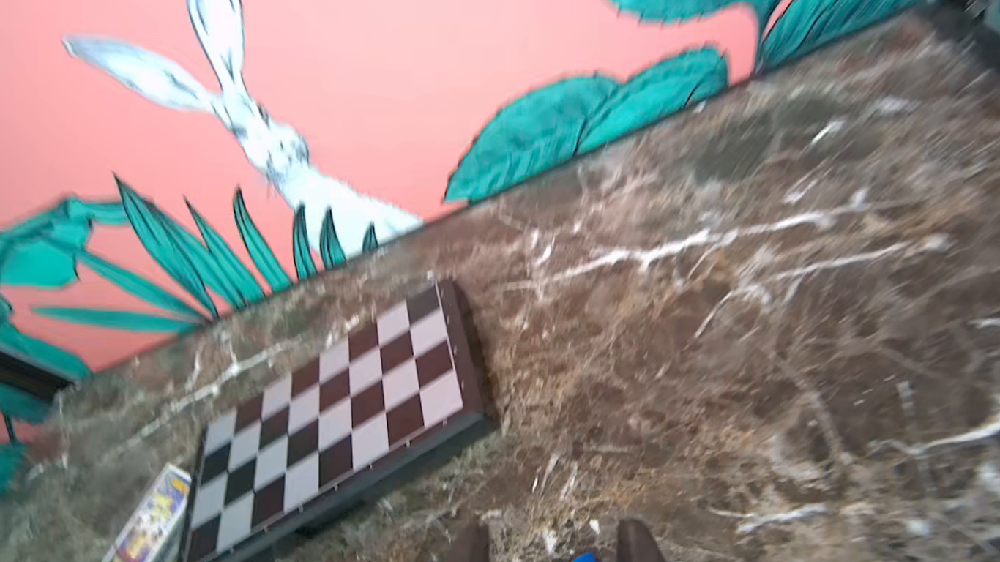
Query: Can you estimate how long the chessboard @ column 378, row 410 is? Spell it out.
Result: Twenty-eight centimetres
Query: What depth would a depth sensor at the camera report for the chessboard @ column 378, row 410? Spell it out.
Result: Thirty-nine centimetres
